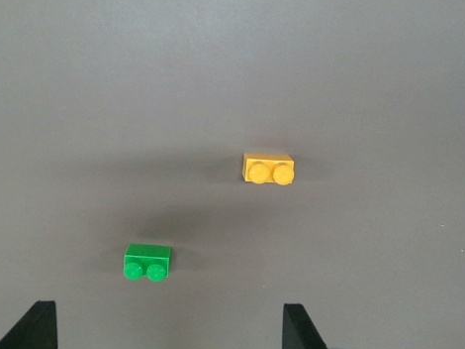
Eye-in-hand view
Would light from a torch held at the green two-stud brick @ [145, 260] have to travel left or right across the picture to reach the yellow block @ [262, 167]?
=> right
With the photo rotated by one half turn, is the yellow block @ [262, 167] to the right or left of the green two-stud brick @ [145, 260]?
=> left
